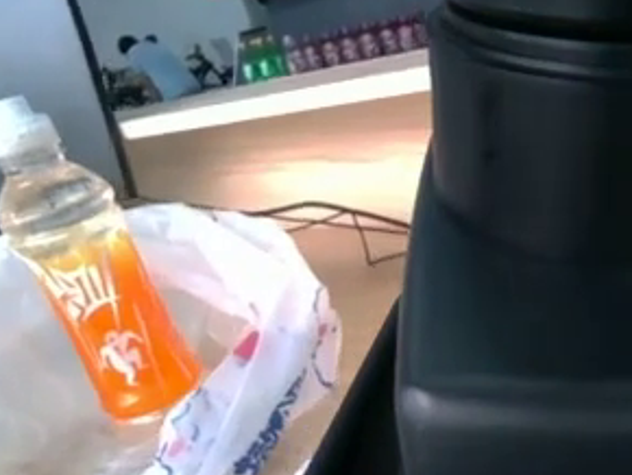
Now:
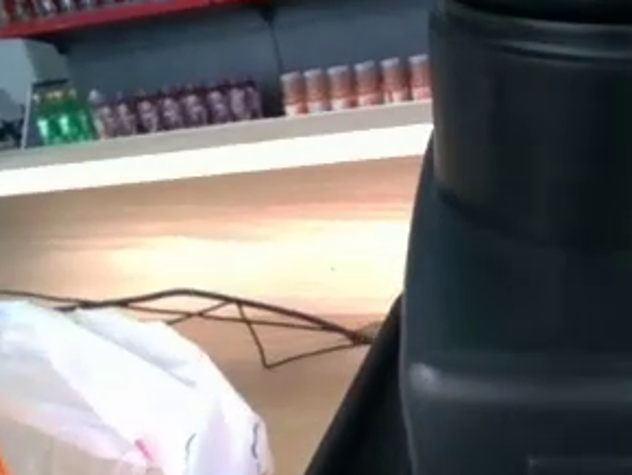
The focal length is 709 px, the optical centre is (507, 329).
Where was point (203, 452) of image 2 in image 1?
[279, 307]
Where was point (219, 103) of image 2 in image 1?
[389, 40]
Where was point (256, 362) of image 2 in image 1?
[361, 259]
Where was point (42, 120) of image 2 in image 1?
[247, 65]
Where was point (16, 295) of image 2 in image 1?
[205, 209]
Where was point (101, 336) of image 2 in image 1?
[228, 228]
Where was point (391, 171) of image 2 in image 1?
hidden
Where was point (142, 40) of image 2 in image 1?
out of view
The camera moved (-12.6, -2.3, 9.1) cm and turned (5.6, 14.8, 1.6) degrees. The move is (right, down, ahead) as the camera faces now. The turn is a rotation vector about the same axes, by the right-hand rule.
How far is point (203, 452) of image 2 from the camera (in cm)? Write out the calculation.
Match in image 1: (279, 307)
Lens distortion: small
Without the rotation = (279, 307) rotated by (-5.6, -14.8, -1.6) degrees = (53, 388)
Parallax in x = 53 - 203 = -150 px
Pixels from centre = 53 - 507 = -454 px
Depth = (focal length * move right - pixels from centre * move ahead) / parallax = (709 * (-12.6) - (-454) * 9.1) / (-150) = (-8933.4 - (-4131.4)) / (-150) = -4802 / (-150) = 32.0 cm
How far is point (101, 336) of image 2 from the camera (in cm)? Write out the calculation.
Match in image 1: (228, 228)
Lens distortion: small
Without the rotation = (228, 228) rotated by (-5.6, -14.8, -1.6) degrees = (-12, 300)
Parallax in x = -12 - 101 = -113 px
Pixels from centre = -12 - 507 = -519 px
Depth = (focal length * move right - pixels from centre * move ahead) / parallax = (709 * (-12.6) - (-519) * 9.1) / (-113) = (-8933.4 - (-4722.9)) / (-113) = -4210.5 / (-113) = 37.3 cm
